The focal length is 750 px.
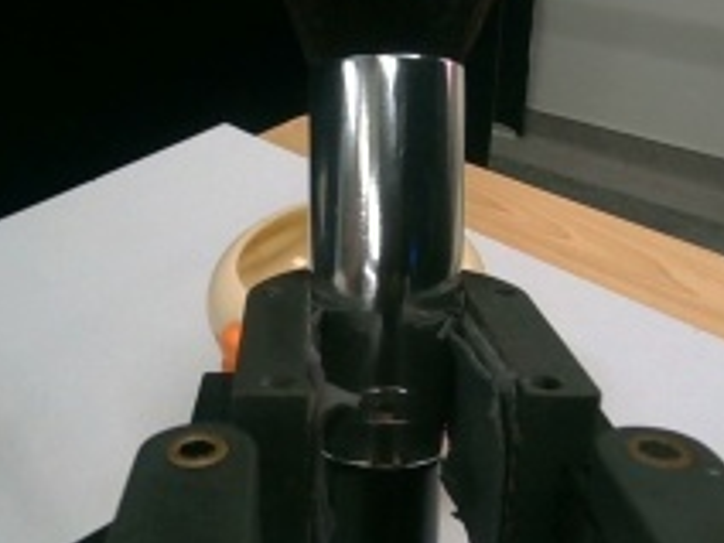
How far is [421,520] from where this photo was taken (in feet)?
0.301

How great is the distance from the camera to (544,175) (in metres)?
1.821

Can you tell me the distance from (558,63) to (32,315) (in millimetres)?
1644

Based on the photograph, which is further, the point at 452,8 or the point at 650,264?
the point at 650,264

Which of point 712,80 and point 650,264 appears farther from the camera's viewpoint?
point 712,80

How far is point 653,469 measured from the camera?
7.0 centimetres

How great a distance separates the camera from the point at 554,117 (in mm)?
1893

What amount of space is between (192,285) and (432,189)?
35.4 centimetres

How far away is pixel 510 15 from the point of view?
1.773 m

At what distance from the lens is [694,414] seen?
0.330m

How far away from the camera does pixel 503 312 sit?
96 millimetres

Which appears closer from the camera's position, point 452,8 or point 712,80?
point 452,8

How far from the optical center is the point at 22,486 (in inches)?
12.40

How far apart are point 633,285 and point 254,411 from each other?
15.67 inches

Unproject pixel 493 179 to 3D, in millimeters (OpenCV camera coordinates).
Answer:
(93, -66, 544)

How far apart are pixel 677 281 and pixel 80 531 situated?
34.5 cm

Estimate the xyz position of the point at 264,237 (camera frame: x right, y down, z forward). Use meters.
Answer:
(-0.039, -0.013, 0.294)

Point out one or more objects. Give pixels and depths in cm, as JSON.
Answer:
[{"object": "silver ferrule", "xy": [384, 179], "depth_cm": 9.1}]
